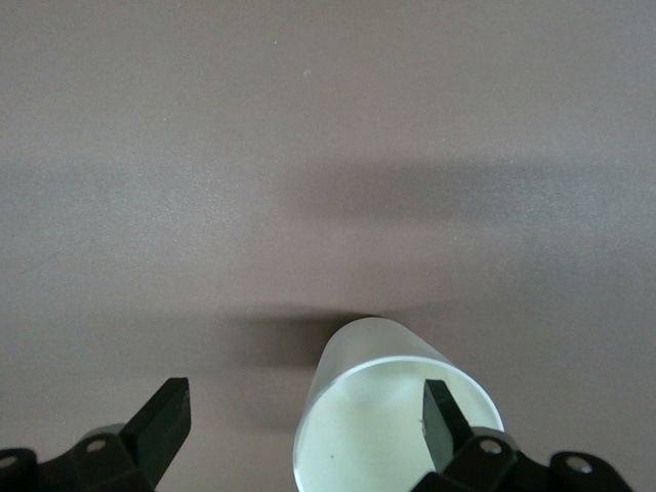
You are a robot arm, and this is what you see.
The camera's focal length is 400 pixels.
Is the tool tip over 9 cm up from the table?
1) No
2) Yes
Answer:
1) No
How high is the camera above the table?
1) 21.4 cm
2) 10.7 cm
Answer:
1) 21.4 cm
